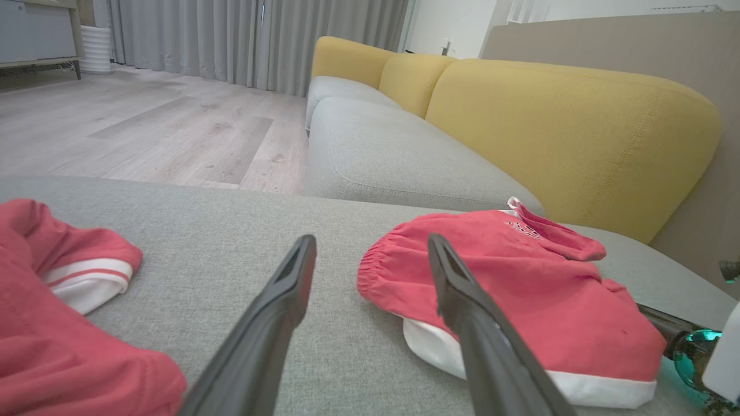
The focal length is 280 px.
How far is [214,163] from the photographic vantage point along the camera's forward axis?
126.7cm

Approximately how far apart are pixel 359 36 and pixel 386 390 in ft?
12.102

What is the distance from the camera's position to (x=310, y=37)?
3.054 meters

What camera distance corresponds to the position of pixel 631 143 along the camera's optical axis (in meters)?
0.592

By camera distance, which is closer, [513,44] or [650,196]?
[650,196]

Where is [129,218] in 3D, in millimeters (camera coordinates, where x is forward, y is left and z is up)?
(251, 219, 3)

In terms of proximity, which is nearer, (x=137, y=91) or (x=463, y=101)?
(x=463, y=101)

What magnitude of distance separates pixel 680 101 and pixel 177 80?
3494 millimetres

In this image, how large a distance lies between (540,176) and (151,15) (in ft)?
12.409

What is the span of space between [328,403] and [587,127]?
2.703 ft

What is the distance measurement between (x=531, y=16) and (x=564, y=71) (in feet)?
3.551

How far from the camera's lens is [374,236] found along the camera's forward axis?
30.8cm

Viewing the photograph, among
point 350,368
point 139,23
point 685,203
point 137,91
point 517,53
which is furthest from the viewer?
point 139,23

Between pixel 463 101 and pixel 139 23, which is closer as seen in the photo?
pixel 463 101

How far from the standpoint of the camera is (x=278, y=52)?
121.19 inches

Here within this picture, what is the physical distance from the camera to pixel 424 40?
2510 millimetres

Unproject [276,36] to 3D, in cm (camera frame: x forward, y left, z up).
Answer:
(299.4, 101.1, 200.1)

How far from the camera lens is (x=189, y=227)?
256mm

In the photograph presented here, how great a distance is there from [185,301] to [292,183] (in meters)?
1.098

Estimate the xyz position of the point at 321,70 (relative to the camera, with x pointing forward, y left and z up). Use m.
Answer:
(2.511, 0.436, 1.361)

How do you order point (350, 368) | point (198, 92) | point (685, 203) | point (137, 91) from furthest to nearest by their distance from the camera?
point (198, 92)
point (137, 91)
point (685, 203)
point (350, 368)

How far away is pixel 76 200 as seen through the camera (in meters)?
0.261

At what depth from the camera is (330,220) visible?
322 millimetres
